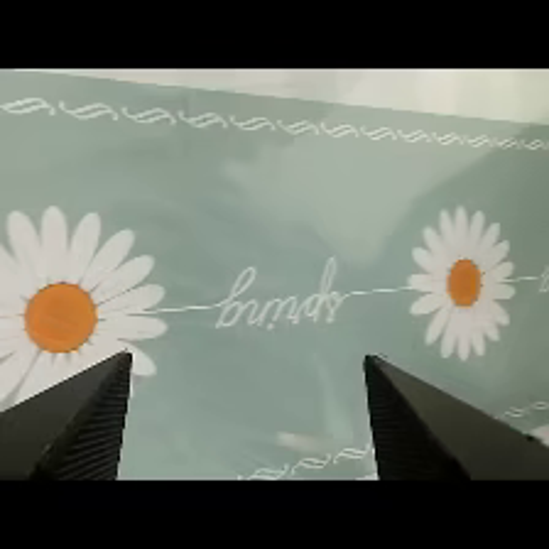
What depth would a depth sensor at the camera report for point x=430, y=336 in inches? Answer in a sentence.
Answer: The photo places point x=430, y=336 at a depth of 18.1 inches.
Check whether the distance from the camera to point x=285, y=138 is below 30 inches.
Answer: yes
Give me the range from the camera to point x=322, y=118. Use inches. Answer in a sentence.
Answer: The distance between the lens and point x=322, y=118 is 16.1 inches.
How far does point x=224, y=187 lie from the point of view of this shot in inches? Answer in a sentence.
Answer: The camera sees point x=224, y=187 at a depth of 14.6 inches.
How far is point x=359, y=136 from where the picture was taken in inches? Answer in a sentence.
Answer: Measured from the camera, point x=359, y=136 is 16.8 inches away.
Depth of point x=403, y=317 from the viewer in inches? Answer in a sentence.
Answer: In camera coordinates, point x=403, y=317 has a depth of 17.5 inches.
the depth at point x=415, y=307 in inches? Answer in a sentence.
Answer: The z-distance from the camera to point x=415, y=307 is 17.8 inches.
